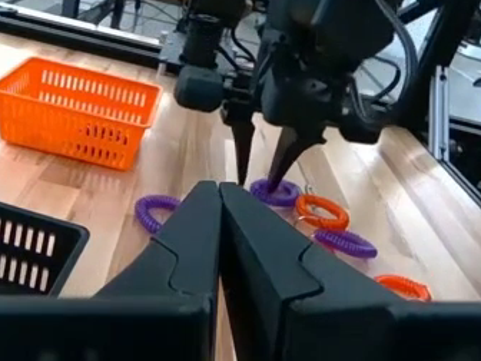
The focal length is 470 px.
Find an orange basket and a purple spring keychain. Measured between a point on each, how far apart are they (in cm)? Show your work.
Orange basket: at (75, 112), depth ≈ 41.7 cm
Purple spring keychain: at (342, 241), depth ≈ 39.9 cm
Gap across the image ≈ 26.0 cm
Depth gap = 41.7 − 39.9 = 1.8 cm
Distance = √(gap across the image² + depth gap²) = √(26.0² + 1.8²) = 26.1 cm
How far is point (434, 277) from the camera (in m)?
0.404
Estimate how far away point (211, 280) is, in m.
0.062
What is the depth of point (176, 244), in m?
0.073
